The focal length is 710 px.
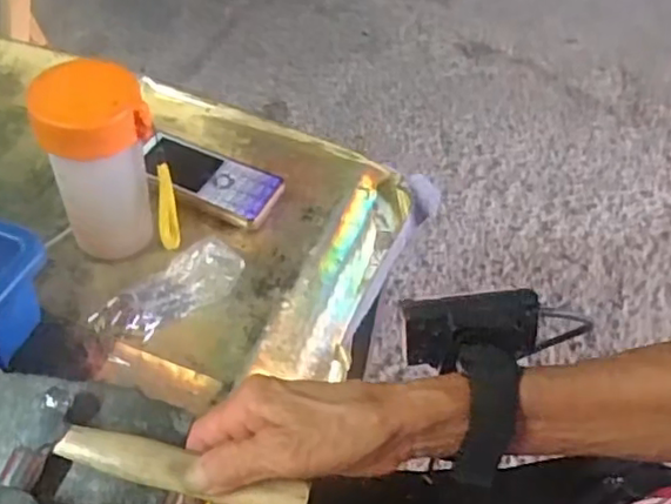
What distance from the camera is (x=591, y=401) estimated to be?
339 millimetres

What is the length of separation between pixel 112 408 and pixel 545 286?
1.03 m

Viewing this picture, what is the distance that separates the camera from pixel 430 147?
60.31 inches

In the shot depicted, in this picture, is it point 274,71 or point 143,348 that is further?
point 274,71

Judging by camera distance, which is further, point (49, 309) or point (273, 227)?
point (273, 227)

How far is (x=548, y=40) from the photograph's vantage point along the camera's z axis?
1.84 m

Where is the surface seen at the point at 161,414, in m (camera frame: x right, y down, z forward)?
(-0.095, 0.088, 0.376)

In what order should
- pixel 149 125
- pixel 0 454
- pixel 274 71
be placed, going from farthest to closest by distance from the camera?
pixel 274 71
pixel 149 125
pixel 0 454

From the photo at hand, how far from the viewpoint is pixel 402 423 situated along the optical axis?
0.32m

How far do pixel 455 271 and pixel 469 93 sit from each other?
0.56 meters

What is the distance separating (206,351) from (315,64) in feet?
4.39

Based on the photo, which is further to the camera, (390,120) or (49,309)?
(390,120)

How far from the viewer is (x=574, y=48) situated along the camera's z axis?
6.003 ft

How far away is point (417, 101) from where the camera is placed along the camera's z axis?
1.64m

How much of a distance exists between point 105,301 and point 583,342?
89.1 cm

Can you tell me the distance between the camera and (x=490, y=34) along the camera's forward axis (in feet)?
6.14

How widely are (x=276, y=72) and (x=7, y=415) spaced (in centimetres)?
139.2

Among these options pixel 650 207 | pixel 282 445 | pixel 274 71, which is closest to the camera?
pixel 282 445

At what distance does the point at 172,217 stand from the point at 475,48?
1460 mm

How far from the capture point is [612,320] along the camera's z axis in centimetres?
123.5

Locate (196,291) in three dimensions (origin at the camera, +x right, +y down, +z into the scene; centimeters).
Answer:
(-9.8, 2.8, 49.8)

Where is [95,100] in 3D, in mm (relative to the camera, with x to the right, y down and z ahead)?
(-147, -92, 434)

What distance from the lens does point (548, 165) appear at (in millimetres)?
1507
